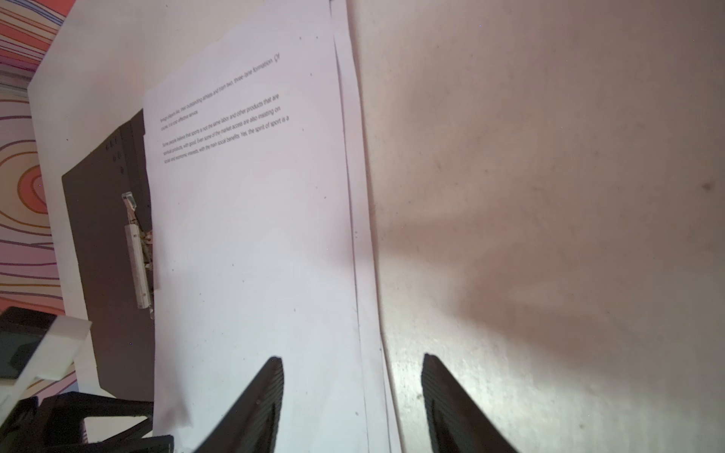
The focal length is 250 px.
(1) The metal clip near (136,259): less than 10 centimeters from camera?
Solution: Nope
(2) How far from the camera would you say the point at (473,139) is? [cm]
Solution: It's roughly 10 centimeters from the lens.
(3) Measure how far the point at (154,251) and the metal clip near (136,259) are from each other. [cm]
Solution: Close to 2 centimeters.
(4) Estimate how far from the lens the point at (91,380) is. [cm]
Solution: I'd say 42 centimeters.
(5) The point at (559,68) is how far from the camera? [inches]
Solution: Depth: 3 inches.
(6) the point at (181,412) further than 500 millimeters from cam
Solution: Nope
